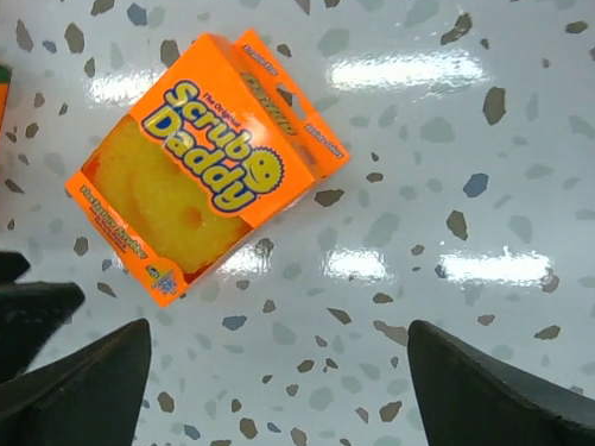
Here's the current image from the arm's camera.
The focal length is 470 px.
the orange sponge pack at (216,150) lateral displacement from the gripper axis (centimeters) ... left: 3.7
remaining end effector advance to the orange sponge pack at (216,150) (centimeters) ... 14.6
